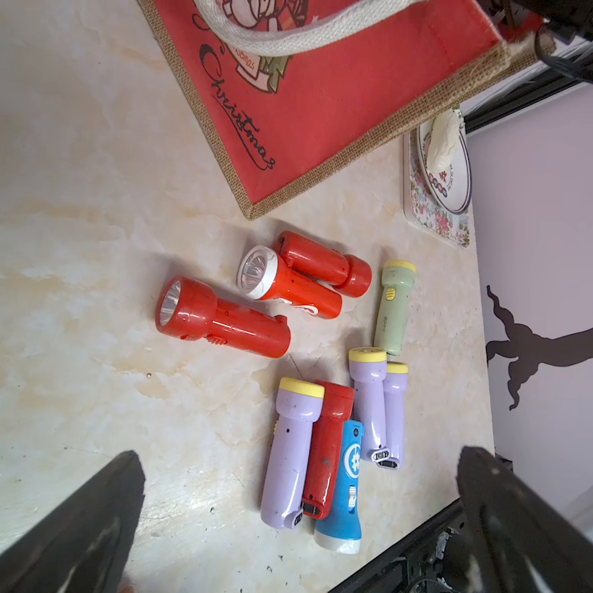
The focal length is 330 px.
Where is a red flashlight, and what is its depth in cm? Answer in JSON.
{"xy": [193, 316], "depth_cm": 25.0}
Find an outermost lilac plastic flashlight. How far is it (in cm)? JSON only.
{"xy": [398, 371], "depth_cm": 41.8}
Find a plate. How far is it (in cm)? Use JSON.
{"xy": [450, 184], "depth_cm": 65.4}
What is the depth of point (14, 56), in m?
0.229
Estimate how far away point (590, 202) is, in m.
0.658
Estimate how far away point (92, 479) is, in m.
0.080
